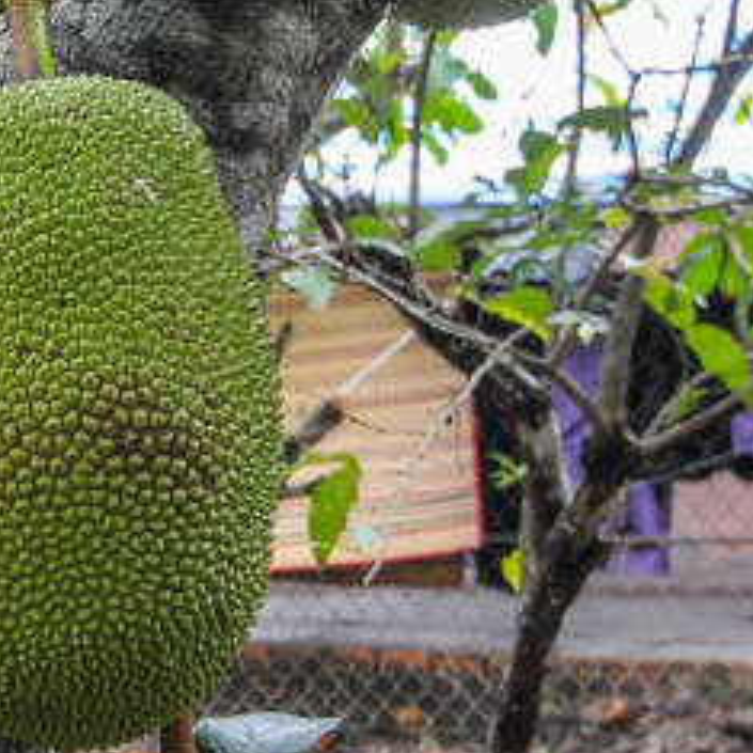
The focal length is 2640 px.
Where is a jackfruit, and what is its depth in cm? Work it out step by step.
Pixel: (65, 418)
Edge pixels: (65, 78), (65, 744)
Size in pixels = 744 − 78 = 666 px
Physical size ≈ 33.8 cm
Depth = focal length × physical size / size in pixels = 2640 × 33.8 / 666 = 134.0 cm
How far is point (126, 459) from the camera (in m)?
1.31
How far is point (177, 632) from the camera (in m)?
1.33
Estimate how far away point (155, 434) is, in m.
1.32
